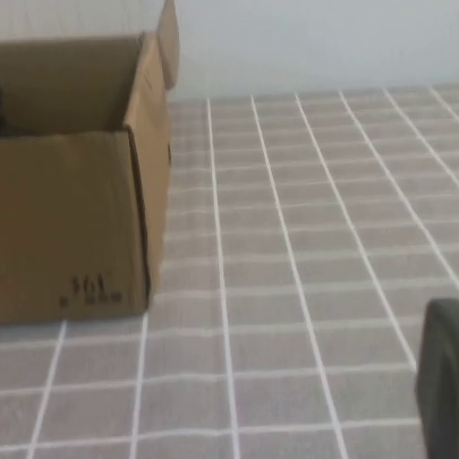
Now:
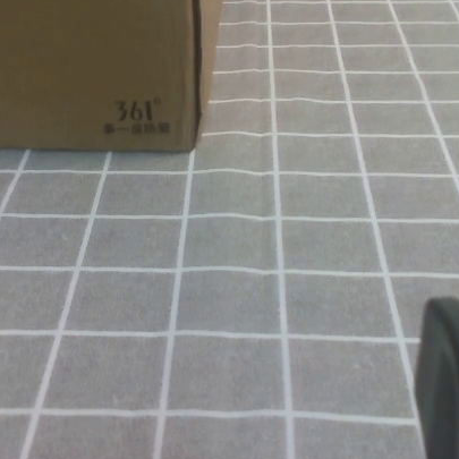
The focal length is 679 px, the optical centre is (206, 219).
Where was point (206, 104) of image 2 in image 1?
[157, 270]
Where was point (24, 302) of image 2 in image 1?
out of view
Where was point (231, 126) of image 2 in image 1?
[181, 289]
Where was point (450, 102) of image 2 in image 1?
[382, 256]
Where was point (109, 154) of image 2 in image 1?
[64, 324]
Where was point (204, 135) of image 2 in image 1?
[156, 298]
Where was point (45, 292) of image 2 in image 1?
out of view
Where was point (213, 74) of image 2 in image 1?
[163, 239]
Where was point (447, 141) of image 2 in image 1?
[381, 293]
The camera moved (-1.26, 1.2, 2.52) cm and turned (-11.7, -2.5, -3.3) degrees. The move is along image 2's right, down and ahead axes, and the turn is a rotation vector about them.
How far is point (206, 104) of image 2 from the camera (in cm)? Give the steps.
Same point in image 1: (157, 270)
Lens distortion: small
Corrected for the turn = (157, 270) rotated by (11.7, 2.5, 3.3) degrees = (188, 129)
Parallax in y = 129 − 104 = 25 px
Pixels from centre = 129 − 219 = -90 px
Depth = (focal length × move down − pixels from centre × move ahead) ÷ parallax = (679 × 1.2 − (-90) × 2.52) ÷ 25 = (814.8 − (-226.8)) ÷ 25 = 1041.6 ÷ 25 = 41.7 cm
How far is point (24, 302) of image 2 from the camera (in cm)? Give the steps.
Same point in image 1: out of view, so can't triangulate
Estimated depth ≈ 31.1 cm
